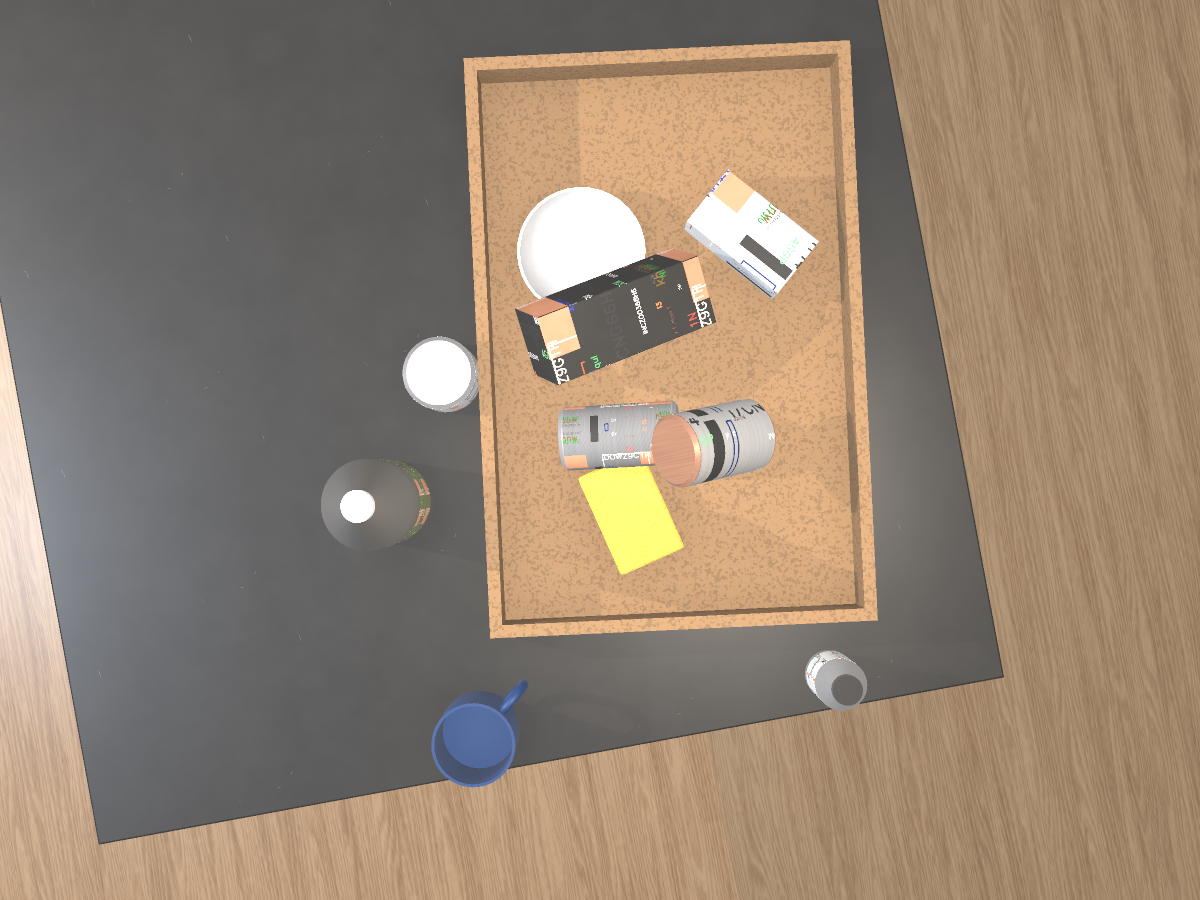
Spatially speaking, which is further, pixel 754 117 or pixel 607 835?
pixel 607 835

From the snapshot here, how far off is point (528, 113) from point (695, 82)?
0.18 metres

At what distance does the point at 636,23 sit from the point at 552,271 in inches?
11.09

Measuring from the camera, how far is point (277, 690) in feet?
6.93

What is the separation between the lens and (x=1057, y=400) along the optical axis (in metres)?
2.96

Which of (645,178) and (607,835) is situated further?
(607,835)

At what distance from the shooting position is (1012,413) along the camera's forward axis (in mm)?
2955

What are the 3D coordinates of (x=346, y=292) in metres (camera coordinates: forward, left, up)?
(2.117, 0.271, 0.169)

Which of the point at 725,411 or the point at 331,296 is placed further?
the point at 331,296

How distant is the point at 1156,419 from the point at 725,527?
3.613 feet

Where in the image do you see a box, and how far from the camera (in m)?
[750, 234], 2.043 m

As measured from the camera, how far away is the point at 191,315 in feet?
6.95

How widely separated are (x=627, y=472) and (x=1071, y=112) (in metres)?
1.23

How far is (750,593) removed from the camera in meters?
2.11

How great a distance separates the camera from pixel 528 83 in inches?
83.32

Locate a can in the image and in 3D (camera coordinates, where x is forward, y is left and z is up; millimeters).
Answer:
(713,442), at (1954, -112, 7)

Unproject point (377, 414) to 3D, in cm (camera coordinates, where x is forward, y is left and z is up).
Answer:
(211.6, 23.8, 3.8)

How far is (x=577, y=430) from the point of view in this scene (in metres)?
2.03

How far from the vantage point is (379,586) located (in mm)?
2114
